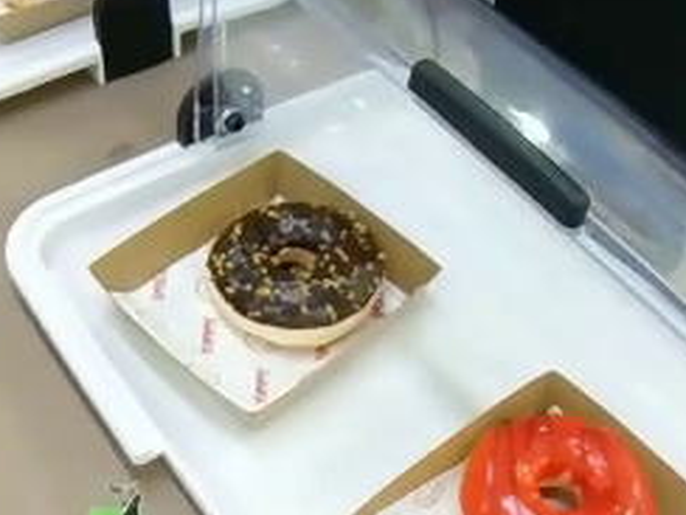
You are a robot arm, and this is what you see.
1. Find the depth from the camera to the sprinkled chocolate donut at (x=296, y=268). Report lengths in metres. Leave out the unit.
0.541
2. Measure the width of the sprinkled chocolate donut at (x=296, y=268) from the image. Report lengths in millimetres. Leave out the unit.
93
